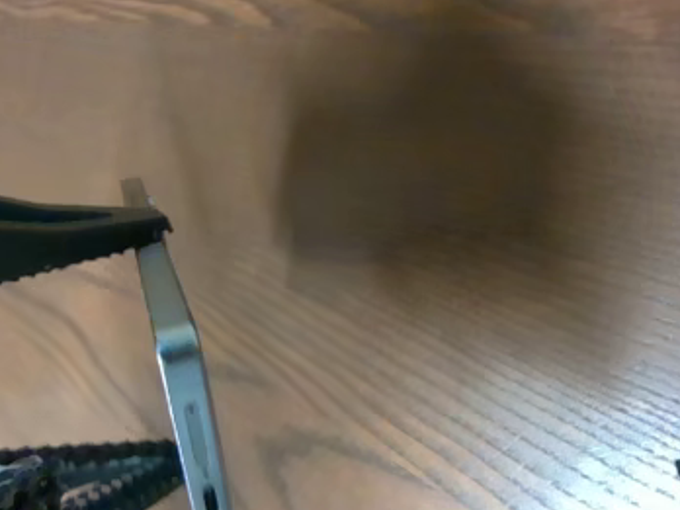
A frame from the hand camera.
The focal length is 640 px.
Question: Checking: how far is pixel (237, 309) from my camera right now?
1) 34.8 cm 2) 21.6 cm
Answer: 1)

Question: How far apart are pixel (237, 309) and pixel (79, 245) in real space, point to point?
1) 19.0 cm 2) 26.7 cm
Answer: 1)

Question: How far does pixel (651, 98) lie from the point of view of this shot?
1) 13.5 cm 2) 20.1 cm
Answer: 2)

